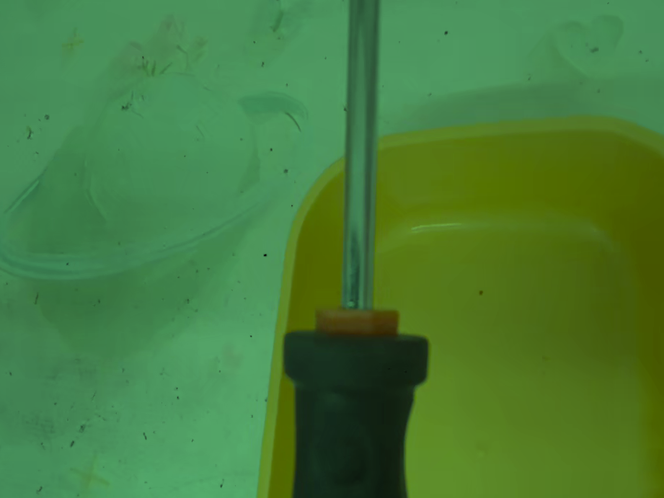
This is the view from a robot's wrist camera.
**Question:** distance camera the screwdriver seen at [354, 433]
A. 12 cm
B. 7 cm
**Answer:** B. 7 cm

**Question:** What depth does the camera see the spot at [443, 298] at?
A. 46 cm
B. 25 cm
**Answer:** B. 25 cm

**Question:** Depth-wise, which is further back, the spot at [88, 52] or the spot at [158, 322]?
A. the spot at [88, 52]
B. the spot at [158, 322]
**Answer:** A. the spot at [88, 52]

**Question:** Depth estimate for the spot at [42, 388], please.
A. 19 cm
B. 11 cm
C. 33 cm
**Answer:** C. 33 cm

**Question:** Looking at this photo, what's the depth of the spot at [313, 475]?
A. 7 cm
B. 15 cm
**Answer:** A. 7 cm

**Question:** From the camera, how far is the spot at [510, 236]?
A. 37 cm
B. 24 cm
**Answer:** B. 24 cm

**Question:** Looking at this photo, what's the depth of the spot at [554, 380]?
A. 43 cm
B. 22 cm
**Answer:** B. 22 cm

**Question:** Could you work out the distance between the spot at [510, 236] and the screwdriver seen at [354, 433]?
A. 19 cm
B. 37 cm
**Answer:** A. 19 cm

